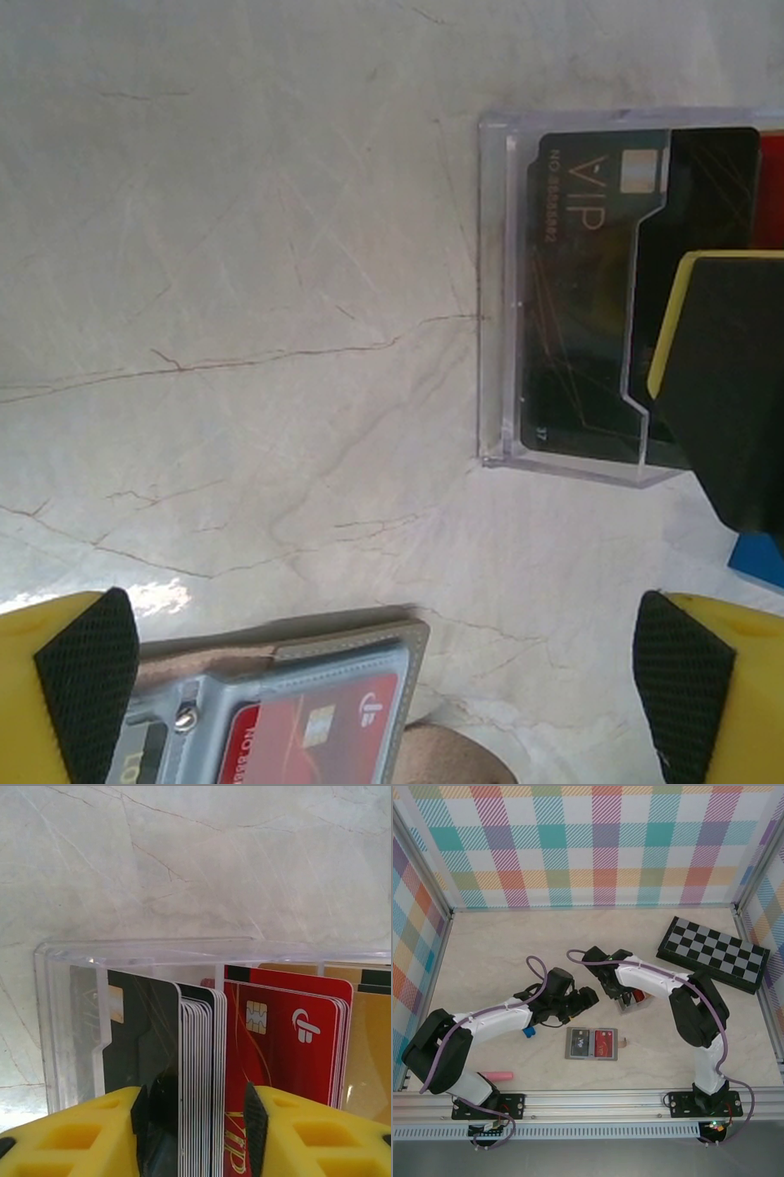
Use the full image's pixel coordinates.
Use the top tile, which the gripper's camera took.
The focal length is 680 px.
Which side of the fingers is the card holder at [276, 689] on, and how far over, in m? Left: 0.026 m.
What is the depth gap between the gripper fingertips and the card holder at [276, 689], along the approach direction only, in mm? 46 mm.
